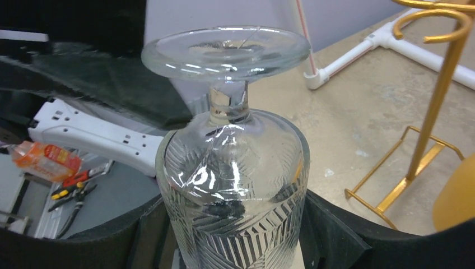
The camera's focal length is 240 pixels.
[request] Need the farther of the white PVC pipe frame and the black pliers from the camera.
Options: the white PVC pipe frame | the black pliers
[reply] the black pliers
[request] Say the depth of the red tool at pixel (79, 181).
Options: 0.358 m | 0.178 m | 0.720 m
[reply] 0.720 m
